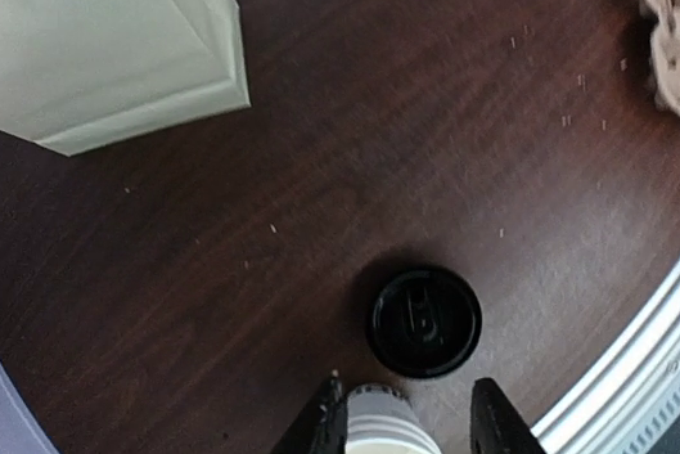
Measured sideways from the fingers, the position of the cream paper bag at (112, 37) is 177 mm left.
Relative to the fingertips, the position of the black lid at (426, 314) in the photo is higher.
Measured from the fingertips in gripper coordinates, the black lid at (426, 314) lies 14 mm right, 152 mm down and 193 mm forward.
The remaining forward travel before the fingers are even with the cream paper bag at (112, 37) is 159 mm.
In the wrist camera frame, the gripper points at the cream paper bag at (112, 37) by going up.
